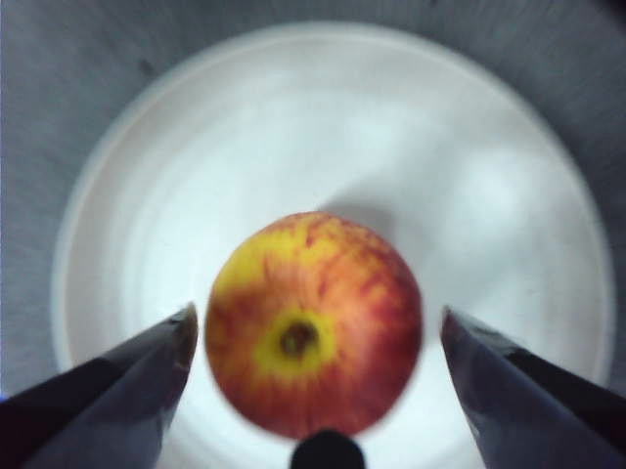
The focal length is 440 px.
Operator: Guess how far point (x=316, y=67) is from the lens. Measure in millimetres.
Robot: It's 162 mm away.
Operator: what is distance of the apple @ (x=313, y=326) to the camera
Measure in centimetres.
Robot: About 11.8 cm.
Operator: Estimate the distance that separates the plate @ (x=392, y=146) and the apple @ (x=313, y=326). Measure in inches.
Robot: They're about 3.5 in apart.
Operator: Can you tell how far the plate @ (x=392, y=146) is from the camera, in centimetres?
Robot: The plate @ (x=392, y=146) sits about 17.4 cm away.
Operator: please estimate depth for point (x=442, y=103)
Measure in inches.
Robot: About 6.3 in from the camera.
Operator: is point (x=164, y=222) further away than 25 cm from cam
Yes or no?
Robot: no
